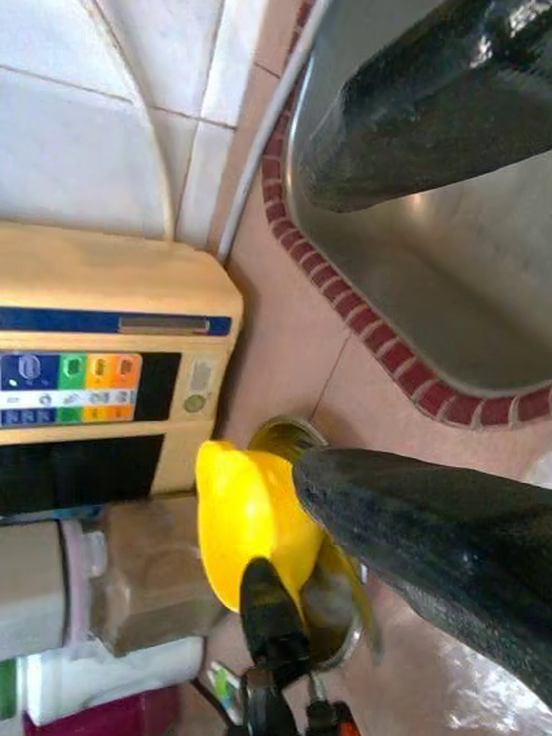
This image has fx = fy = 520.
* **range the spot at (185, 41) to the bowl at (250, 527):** 39.7 centimeters
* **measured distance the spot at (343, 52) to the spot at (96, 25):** 19.3 centimeters
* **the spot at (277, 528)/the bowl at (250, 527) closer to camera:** the spot at (277, 528)
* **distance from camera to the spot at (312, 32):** 38.3 centimeters
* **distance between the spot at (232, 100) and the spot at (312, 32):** 11.6 centimeters
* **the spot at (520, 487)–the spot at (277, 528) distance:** 24.7 centimeters
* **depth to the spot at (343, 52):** 39.4 centimeters
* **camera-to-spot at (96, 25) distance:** 40.9 centimeters
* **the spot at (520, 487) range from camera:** 7.6 centimeters
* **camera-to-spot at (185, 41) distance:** 43.8 centimeters
